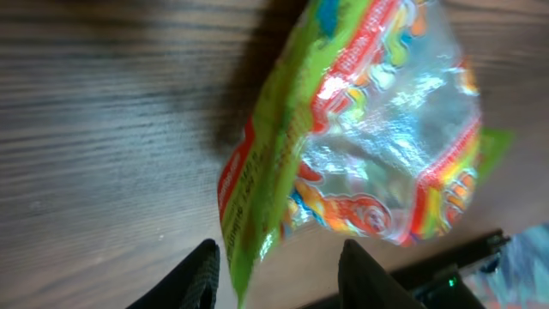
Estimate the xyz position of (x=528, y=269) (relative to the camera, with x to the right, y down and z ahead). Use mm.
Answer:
(694, 312, 757)

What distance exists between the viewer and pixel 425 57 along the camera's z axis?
95 millimetres

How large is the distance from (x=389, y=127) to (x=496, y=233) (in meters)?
0.470

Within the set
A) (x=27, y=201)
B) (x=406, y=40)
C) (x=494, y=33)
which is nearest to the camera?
(x=406, y=40)

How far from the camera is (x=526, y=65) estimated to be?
17.3cm

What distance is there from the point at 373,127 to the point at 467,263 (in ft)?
1.345

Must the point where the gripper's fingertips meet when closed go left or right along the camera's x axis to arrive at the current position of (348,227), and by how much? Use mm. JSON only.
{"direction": "right", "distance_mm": 31}

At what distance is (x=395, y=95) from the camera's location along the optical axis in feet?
0.332

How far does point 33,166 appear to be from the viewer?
101 millimetres

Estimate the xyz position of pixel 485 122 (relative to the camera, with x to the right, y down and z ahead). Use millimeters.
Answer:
(153, -24, 201)

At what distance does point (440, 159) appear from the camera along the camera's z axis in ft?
0.402

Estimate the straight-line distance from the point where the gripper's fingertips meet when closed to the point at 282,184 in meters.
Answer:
0.025

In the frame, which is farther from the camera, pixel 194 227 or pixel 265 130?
pixel 194 227

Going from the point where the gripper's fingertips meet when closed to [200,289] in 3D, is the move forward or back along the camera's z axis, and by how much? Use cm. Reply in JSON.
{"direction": "back", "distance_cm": 2.1}

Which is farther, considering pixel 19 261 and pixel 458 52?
pixel 19 261

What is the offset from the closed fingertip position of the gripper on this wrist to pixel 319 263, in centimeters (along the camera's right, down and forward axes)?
(4.2, 6.8, 16.6)

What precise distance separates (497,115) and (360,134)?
161 mm

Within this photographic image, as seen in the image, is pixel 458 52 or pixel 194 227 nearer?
pixel 458 52

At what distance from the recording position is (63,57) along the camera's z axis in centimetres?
8.3

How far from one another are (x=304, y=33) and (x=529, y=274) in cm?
102.4

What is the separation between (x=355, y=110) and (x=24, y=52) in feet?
0.337

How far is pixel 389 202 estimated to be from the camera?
11.8 centimetres

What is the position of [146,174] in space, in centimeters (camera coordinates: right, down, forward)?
(-5.7, 0.9, 12.2)

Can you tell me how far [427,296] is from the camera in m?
0.357

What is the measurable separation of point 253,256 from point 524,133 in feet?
0.892

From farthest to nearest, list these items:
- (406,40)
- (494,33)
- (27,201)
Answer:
(494,33), (27,201), (406,40)

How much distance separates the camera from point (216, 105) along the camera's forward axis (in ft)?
0.368
